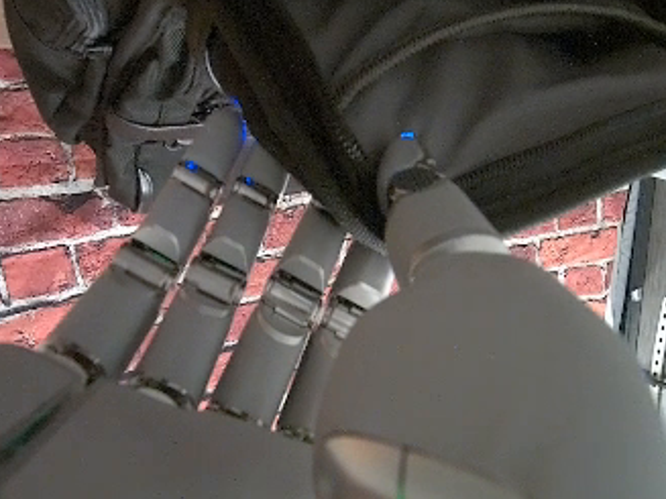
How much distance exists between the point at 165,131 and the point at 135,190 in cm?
7.0

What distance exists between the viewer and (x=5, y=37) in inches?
21.95

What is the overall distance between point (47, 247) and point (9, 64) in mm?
230

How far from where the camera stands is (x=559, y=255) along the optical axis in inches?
40.32

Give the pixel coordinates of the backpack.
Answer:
[487, 62]

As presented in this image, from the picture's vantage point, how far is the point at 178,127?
0.958ft

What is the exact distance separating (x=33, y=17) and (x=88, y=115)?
0.225ft

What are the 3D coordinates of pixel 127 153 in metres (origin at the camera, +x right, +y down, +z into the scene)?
(-0.143, -0.060, 0.308)

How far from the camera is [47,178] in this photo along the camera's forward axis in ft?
2.00

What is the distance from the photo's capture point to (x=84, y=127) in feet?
1.02

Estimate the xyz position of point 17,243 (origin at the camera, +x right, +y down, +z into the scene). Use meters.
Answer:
(-0.433, -0.007, 0.584)

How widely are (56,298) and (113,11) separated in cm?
52.4

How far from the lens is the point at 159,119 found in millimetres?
277

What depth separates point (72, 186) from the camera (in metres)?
0.62

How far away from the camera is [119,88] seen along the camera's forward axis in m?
0.26
